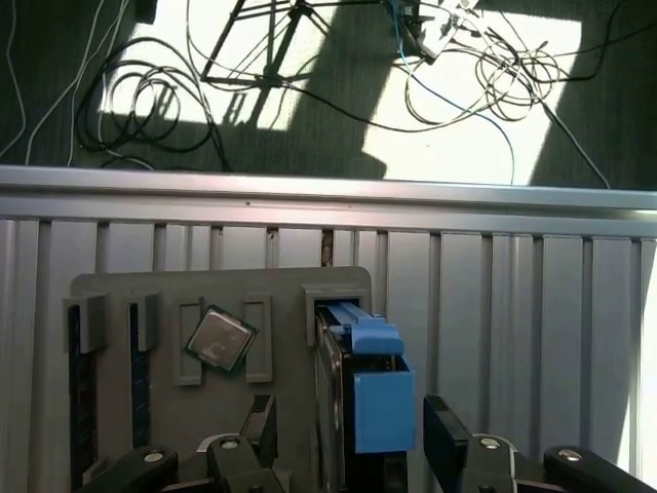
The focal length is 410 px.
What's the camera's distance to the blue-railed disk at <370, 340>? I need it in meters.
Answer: 0.134 m
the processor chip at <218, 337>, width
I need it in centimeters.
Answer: 3.7 cm
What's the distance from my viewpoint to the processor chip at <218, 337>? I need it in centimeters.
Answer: 26.9 cm
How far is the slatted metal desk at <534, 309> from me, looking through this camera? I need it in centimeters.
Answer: 30.6 cm
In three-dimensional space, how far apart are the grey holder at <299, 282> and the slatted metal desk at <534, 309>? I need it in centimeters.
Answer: 17.9 cm
